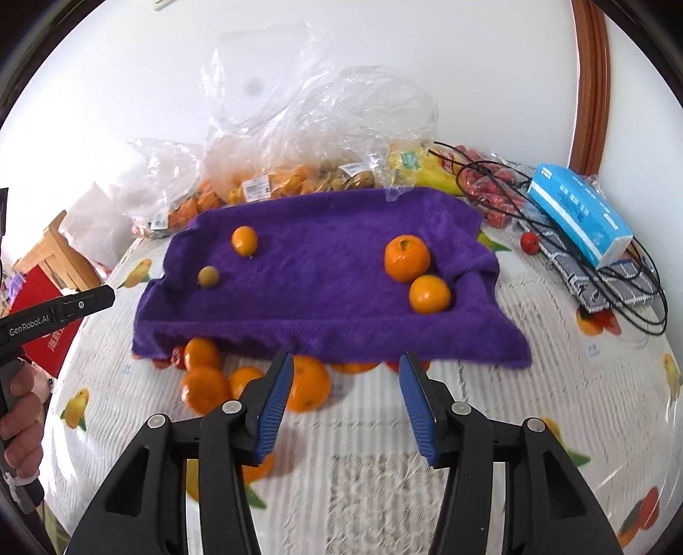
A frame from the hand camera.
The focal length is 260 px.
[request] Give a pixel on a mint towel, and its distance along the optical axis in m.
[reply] No mint towel in view, so I can't say.
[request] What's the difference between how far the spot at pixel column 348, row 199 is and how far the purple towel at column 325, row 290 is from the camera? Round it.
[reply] 0.07 m
